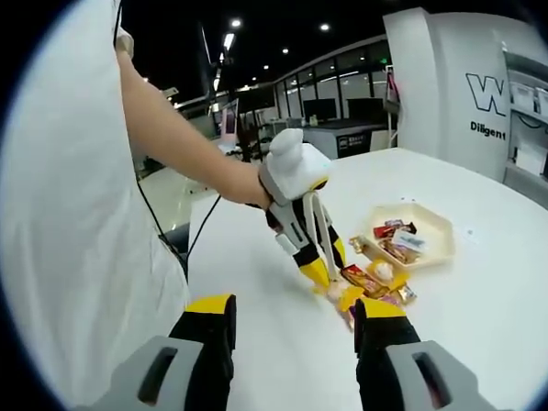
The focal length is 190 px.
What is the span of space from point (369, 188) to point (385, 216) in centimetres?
19.2

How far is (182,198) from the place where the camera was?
3101 mm

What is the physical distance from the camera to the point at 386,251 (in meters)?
0.309

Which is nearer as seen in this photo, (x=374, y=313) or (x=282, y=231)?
(x=374, y=313)

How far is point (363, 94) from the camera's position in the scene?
3094 mm

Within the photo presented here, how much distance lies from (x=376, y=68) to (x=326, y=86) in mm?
1555

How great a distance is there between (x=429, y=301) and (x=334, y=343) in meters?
0.163

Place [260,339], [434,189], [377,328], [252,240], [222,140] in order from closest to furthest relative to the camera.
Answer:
1. [377,328]
2. [260,339]
3. [252,240]
4. [434,189]
5. [222,140]

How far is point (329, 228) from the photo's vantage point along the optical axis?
278mm

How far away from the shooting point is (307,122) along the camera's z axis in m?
2.860

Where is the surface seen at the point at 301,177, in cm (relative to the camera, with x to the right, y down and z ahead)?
(3.1, -3.1, 21.4)

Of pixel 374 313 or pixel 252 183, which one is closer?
pixel 374 313

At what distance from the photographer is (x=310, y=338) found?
0.699 ft

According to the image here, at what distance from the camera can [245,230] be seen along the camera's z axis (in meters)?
0.490

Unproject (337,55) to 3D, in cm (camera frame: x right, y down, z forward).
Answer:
(131.8, -340.2, 321.8)

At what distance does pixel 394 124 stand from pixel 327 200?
7.725 ft

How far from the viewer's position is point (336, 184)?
0.641m

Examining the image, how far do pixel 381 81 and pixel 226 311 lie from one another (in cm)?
396.9

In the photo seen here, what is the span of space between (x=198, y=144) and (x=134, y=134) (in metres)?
0.101

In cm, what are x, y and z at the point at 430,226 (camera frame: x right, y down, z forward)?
(35.7, 4.6, 33.9)

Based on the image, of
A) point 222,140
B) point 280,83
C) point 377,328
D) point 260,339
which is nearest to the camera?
point 377,328

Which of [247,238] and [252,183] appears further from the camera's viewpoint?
[247,238]

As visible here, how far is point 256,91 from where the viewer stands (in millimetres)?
2716
